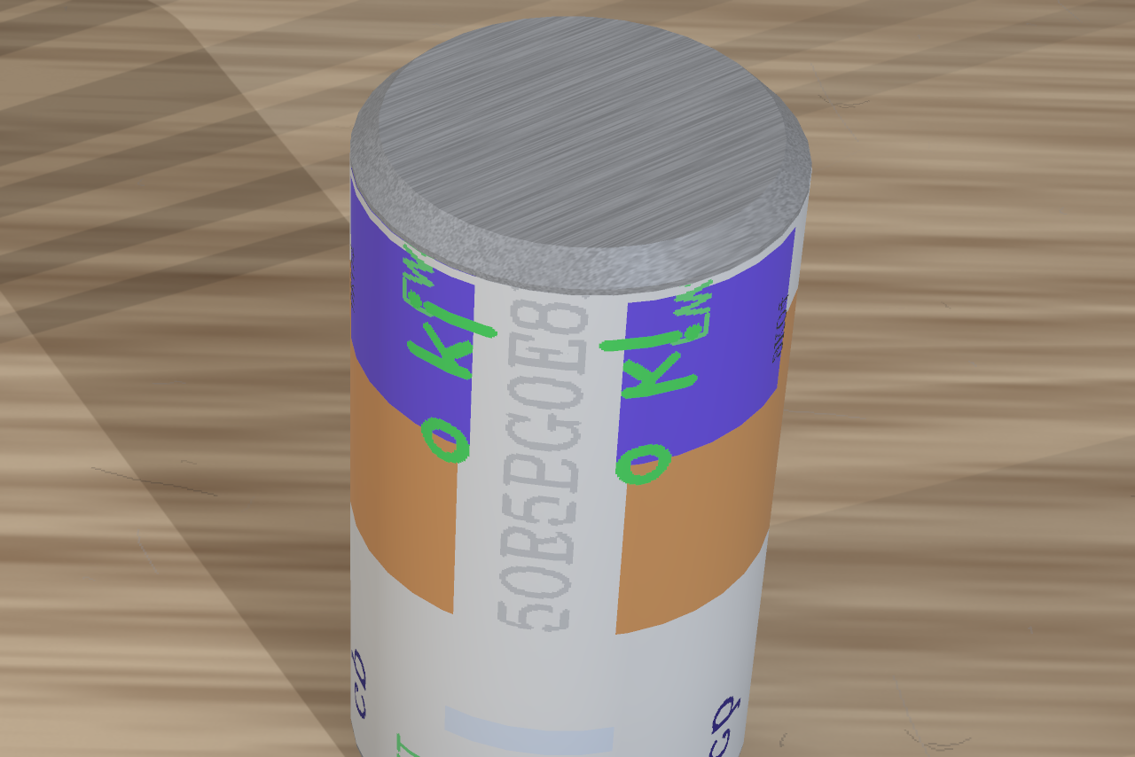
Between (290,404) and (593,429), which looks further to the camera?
(290,404)

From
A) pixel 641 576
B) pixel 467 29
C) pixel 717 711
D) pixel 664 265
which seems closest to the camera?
pixel 664 265

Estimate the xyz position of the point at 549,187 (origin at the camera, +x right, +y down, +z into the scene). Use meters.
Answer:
(-0.003, -0.026, 0.407)

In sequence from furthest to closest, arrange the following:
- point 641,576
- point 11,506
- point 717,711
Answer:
1. point 11,506
2. point 717,711
3. point 641,576

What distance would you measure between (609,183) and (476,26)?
0.859 ft

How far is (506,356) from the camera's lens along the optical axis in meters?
0.405

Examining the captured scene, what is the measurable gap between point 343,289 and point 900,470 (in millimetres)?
118

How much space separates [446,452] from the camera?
1.379 ft

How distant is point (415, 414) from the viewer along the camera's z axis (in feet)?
1.380

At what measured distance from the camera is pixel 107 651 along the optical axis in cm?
50.5

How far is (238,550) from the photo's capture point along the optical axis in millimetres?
526

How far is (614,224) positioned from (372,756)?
11.8 centimetres

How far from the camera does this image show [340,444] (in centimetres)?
55.0

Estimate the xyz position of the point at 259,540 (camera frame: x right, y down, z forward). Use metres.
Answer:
(-0.055, 0.029, 0.528)

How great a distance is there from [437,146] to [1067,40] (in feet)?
0.959

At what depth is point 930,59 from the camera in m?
0.661

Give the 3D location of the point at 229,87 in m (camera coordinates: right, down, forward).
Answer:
(-0.073, -0.063, 0.640)

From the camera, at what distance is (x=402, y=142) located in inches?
16.27

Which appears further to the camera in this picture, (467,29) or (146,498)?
(467,29)

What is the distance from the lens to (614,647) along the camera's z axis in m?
0.439

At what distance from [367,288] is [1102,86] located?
0.284m

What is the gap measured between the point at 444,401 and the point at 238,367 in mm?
158

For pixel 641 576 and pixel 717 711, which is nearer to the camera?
pixel 641 576
